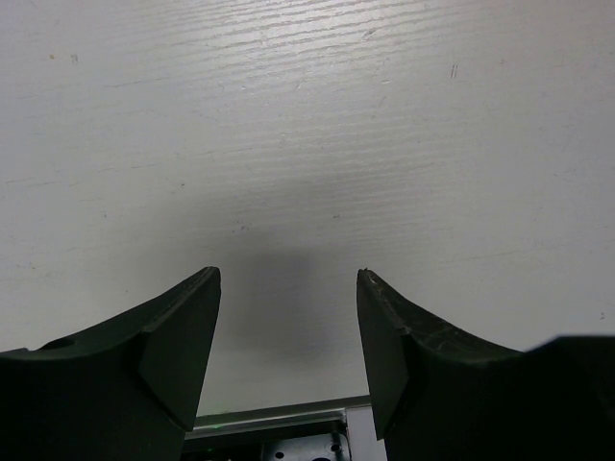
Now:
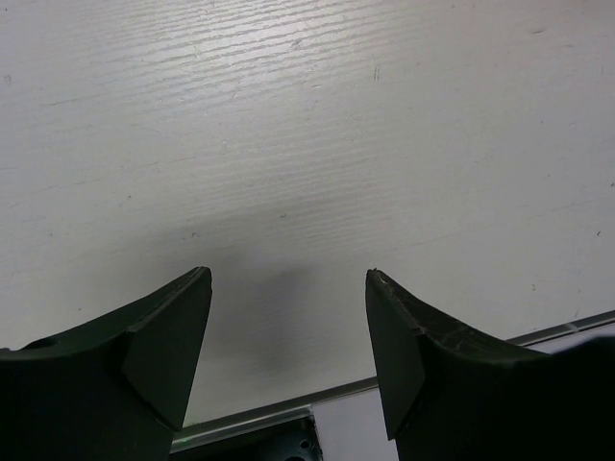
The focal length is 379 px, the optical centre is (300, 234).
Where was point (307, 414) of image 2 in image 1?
[340, 417]
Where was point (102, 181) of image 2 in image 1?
[157, 167]
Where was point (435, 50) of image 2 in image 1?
[525, 47]
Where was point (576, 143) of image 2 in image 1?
out of view
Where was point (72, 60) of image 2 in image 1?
[137, 41]
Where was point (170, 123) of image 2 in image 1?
[229, 112]
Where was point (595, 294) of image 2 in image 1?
out of view
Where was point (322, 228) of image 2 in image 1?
[376, 232]
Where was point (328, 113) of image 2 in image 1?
[396, 111]
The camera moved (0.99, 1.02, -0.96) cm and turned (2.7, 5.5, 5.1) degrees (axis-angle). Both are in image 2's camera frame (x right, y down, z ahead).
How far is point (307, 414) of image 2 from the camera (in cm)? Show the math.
Match in image 1: (340, 417)
Lens distortion: small
Corrected for the turn = (340, 417) rotated by (-2.7, -5.5, -5.1) degrees = (321, 435)
Parallax in y = 435 − 414 = 21 px
Pixels from centre = 435 − 234 = 201 px
Depth = (focal length × move down − pixels from centre × move ahead) ÷ parallax = (379 × 1.02 − 201 × (-0.96)) ÷ 21 = (386.58 − (-192.96)) ÷ 21 = 579.54 ÷ 21 = 27.6 cm
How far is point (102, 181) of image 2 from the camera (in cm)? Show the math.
Match in image 1: (157, 167)
Lens distortion: small
Corrected for the turn = (157, 167) rotated by (-2.7, -5.5, -5.1) degrees = (110, 198)
Parallax in y = 198 − 181 = 17 px
Pixels from centre = 198 − 234 = -36 px
Depth = (focal length × move down − pixels from centre × move ahead) ÷ parallax = (379 × 1.02 − (-36) × (-0.96)) ÷ 17 = (386.58 − 34.56) ÷ 17 = 352.02 ÷ 17 = 20.7 cm
